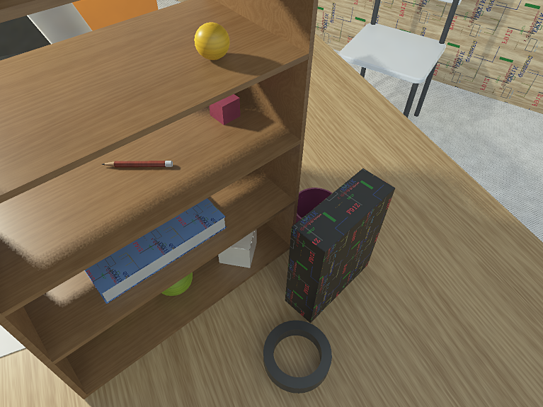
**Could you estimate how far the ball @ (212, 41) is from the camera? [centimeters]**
Close to 45.0 cm.

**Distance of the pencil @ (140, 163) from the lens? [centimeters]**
It's about 54.5 cm away.

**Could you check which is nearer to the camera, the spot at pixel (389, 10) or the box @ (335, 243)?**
Pretty sure it's the box @ (335, 243).

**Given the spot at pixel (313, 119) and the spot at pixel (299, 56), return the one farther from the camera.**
The spot at pixel (313, 119) is deeper.

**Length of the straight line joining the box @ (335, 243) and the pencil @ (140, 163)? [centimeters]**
Around 28.0 cm, point to point.

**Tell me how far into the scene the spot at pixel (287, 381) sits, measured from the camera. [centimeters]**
About 61.7 cm.

